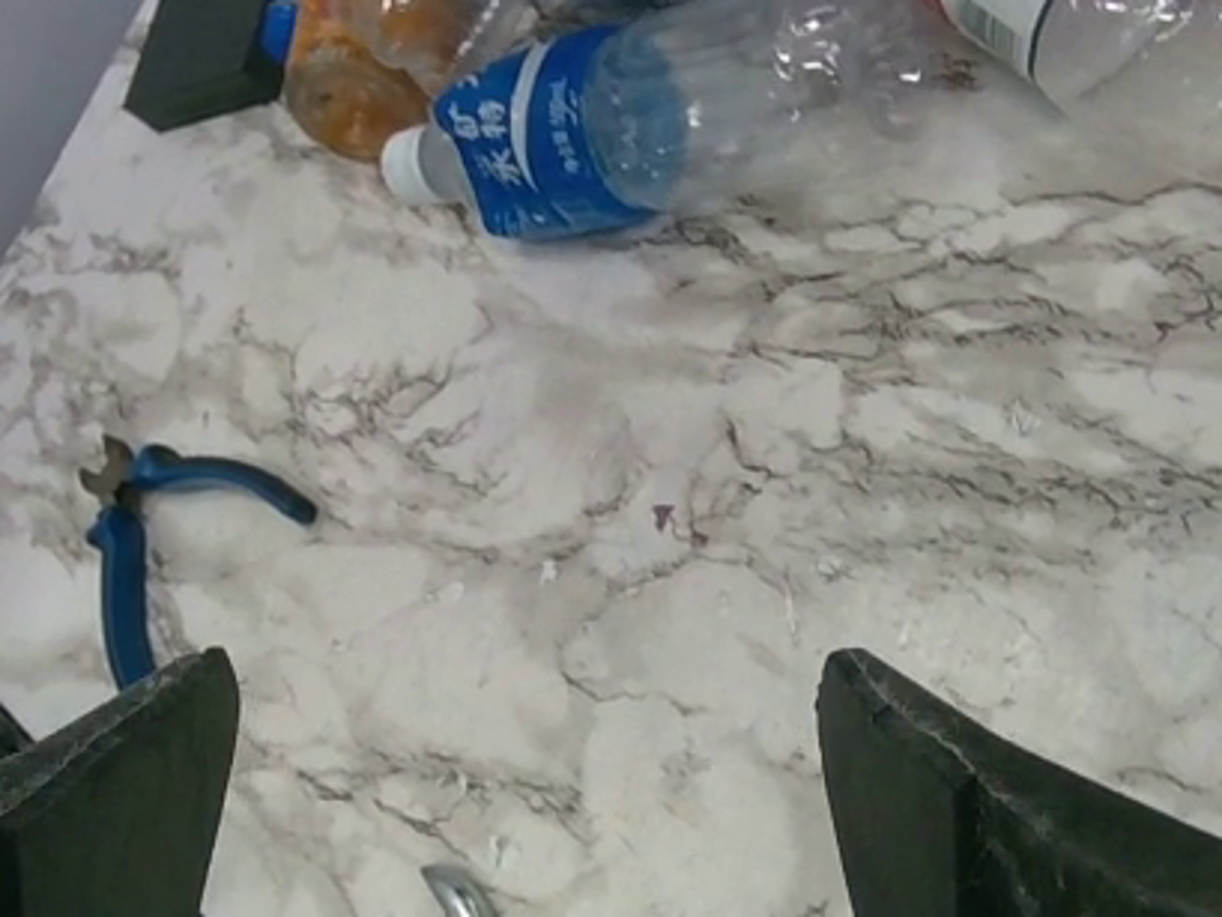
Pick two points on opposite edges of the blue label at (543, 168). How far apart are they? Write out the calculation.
Real size ≈ 6.5 cm
Endpoints: (523, 53), (556, 238)
Size in pixels = √((556 − 523)² + (238 − 53)²) = 188 px
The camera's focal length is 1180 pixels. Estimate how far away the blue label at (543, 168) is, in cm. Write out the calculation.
Distance = focal length × real size ÷ size in pixels = 1180 × 6.5 ÷ 188 = 40.8 cm
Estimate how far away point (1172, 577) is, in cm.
29.5
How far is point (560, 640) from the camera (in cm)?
39.2
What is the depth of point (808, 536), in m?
0.355
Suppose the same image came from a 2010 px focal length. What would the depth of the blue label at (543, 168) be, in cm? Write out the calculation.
Distance = focal length × real size ÷ size in pixels = 2010 × 6.5 ÷ 188 = 69.5 cm
